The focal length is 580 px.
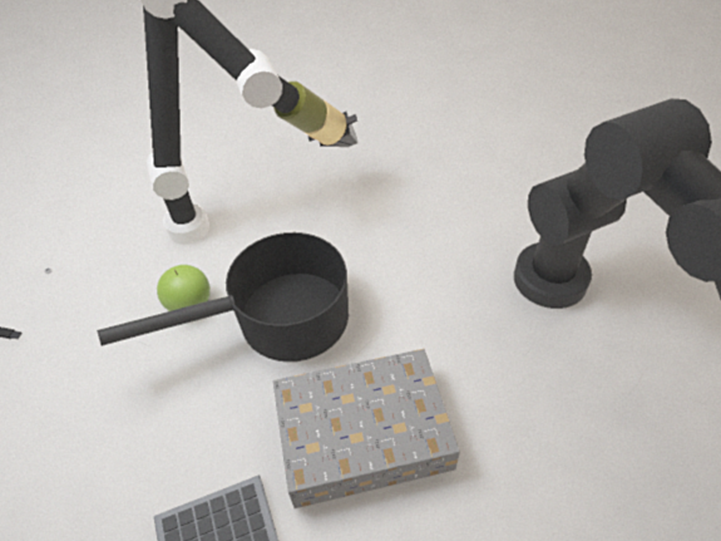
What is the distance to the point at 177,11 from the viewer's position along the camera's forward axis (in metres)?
0.72

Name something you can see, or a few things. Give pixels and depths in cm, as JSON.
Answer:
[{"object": "box", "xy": [363, 427], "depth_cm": 70.7}, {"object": "pot", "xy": [272, 295], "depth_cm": 91.1}]

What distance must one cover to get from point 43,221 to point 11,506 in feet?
1.68

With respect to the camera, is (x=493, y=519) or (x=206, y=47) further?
(x=206, y=47)

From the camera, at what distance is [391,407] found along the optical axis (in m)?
0.72

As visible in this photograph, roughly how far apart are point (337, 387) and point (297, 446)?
9.0 cm

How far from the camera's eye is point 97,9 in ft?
5.10

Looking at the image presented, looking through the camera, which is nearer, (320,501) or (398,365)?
(320,501)

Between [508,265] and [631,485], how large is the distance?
1.213 ft

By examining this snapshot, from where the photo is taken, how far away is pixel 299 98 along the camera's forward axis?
33.08 inches

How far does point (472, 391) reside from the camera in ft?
2.61

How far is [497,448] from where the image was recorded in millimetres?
741

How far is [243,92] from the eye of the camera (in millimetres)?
766

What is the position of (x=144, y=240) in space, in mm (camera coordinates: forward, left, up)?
(1004, 368, 51)

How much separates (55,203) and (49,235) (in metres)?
0.08

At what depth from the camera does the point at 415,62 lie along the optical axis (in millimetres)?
1339

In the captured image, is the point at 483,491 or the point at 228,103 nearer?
the point at 483,491

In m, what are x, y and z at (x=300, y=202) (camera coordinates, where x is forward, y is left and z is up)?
(1.050, 0.108, 0.121)
